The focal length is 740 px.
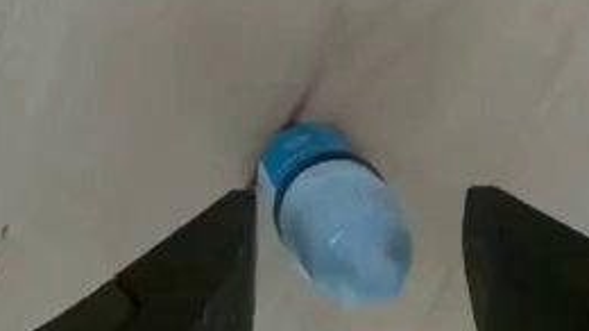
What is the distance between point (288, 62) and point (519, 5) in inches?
1.73

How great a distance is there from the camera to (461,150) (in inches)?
5.45

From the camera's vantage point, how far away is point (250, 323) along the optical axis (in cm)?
9.8

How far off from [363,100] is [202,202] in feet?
0.113

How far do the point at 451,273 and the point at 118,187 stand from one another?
65 mm

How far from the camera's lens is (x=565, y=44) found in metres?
0.136

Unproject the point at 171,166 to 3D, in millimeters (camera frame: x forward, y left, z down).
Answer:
(131, 22, 0)

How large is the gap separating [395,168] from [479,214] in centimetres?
4.2

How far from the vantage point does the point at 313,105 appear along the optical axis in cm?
13.2

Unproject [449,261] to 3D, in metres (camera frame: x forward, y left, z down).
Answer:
(0.144, -0.030, 0.018)

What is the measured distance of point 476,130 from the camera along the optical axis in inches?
5.43

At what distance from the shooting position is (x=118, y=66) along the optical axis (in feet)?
0.408

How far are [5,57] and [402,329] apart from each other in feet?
0.293

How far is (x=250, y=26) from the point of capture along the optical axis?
12.6 cm

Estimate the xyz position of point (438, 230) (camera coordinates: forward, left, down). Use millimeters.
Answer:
(142, -27, 12)

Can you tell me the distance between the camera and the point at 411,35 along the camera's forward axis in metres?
0.131

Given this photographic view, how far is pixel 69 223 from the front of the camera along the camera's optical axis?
13.1 cm

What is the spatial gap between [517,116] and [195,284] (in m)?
0.085

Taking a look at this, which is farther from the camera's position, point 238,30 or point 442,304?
point 442,304
